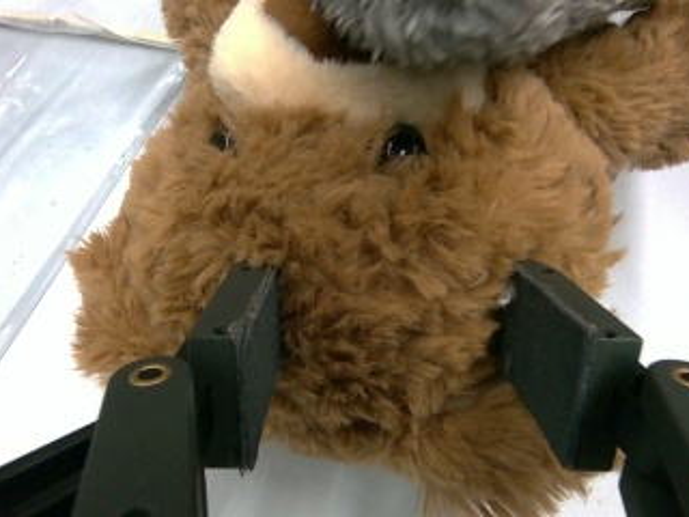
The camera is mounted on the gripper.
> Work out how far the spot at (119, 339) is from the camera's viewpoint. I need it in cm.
10.0 centimetres.
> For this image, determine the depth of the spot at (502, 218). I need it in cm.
10.4 centimetres.
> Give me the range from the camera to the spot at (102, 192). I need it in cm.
22.6 centimetres.
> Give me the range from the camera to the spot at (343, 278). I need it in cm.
9.7 centimetres.
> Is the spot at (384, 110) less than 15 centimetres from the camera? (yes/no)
Yes.
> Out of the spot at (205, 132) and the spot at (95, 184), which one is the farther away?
The spot at (95, 184).
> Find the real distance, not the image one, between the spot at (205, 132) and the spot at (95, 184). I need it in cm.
16.2 centimetres.
